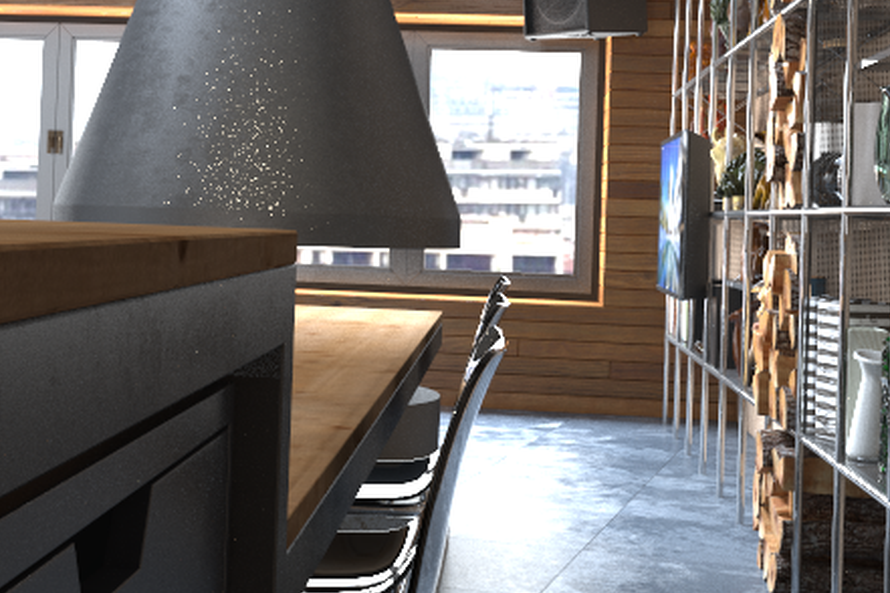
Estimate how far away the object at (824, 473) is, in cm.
475.6
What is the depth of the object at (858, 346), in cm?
427.7
